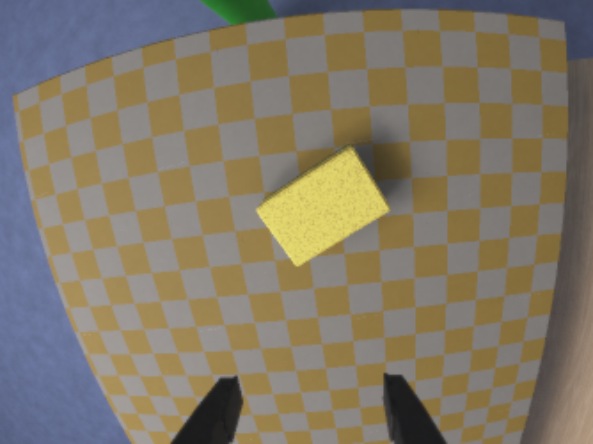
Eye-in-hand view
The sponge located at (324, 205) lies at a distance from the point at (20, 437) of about 253.4 centimeters.
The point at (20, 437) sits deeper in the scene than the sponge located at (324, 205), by 135.0 centimeters.
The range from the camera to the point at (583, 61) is 55.2 centimeters.
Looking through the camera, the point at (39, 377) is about 146.5 centimeters away.
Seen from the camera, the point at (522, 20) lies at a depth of 28.1 centimeters.
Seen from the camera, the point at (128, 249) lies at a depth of 38.0 centimeters.
